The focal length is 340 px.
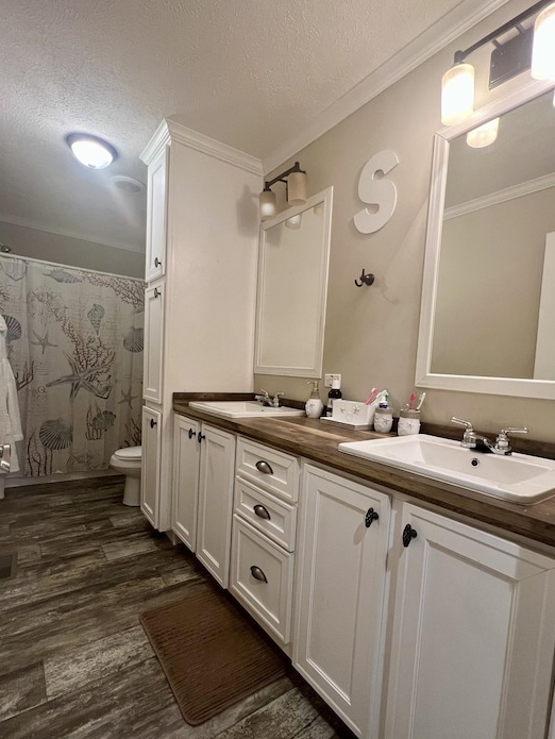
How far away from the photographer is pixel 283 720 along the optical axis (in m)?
1.03

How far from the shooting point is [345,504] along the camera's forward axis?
0.98 m

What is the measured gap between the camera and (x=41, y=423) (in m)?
3.01

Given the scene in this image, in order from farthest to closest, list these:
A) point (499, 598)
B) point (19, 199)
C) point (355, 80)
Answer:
1. point (19, 199)
2. point (355, 80)
3. point (499, 598)

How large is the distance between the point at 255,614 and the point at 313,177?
2.23 metres

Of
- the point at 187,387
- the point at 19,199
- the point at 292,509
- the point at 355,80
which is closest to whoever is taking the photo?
the point at 292,509

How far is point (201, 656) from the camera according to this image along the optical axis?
126 cm

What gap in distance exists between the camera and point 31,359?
2.99 m

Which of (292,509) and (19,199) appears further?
(19,199)

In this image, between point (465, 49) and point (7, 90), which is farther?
point (7, 90)

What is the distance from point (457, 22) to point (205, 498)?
2.24 m

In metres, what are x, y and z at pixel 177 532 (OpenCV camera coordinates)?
(-0.61, 1.01, 2.05)

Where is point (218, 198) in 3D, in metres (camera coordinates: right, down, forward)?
(-0.37, -1.06, 2.31)

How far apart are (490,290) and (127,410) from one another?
3.21 metres

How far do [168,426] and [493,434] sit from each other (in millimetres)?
1745

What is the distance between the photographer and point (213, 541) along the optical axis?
1.67 m

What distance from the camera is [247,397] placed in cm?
244

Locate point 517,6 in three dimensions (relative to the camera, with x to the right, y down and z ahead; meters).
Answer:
(0.80, -1.19, 1.25)

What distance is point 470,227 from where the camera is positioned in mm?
1317

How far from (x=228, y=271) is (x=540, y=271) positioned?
1.73 metres

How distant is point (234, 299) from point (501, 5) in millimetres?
1715

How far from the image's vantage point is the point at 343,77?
68.3 inches

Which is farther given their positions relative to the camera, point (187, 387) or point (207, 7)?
point (187, 387)
